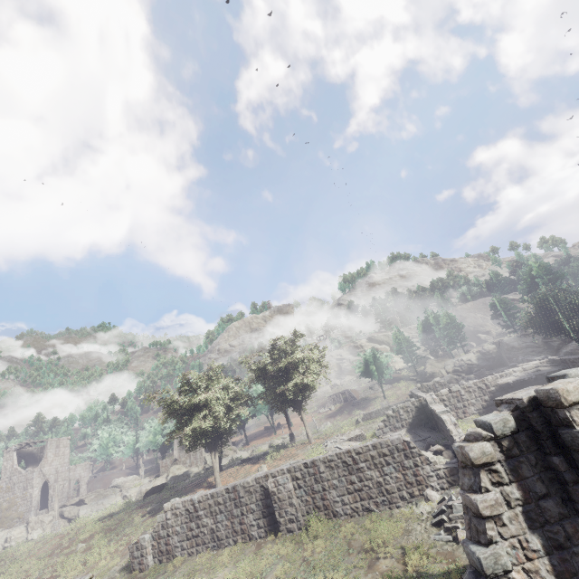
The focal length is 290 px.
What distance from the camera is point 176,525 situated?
56.6ft

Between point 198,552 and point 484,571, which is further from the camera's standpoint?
point 198,552

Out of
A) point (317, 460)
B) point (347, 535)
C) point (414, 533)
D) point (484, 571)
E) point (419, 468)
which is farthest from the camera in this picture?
point (317, 460)

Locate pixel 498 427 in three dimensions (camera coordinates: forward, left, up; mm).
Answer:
(7484, -5414, -3567)

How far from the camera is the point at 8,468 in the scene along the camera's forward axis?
44.8 metres

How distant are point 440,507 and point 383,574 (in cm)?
389

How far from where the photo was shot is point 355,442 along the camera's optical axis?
24.4m

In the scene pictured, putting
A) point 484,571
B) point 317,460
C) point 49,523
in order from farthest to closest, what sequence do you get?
point 49,523 → point 317,460 → point 484,571

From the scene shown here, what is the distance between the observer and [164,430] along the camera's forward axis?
219 ft

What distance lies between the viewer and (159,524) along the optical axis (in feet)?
57.5

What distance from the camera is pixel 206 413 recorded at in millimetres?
24266

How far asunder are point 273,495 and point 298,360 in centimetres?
1210

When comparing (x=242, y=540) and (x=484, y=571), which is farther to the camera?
(x=242, y=540)

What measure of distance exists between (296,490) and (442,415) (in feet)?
32.8

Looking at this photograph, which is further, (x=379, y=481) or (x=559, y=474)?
(x=379, y=481)

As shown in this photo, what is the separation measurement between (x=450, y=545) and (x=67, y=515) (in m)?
50.8

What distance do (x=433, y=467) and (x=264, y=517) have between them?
953 centimetres

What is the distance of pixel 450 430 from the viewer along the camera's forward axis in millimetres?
16672

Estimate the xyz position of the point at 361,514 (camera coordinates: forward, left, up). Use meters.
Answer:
(14.80, -3.68, -11.50)

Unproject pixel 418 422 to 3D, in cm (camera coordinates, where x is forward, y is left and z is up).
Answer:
(2333, -1039, -1068)

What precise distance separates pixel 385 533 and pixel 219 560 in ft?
30.2

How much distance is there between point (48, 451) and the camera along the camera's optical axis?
153 feet

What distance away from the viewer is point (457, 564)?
1004cm
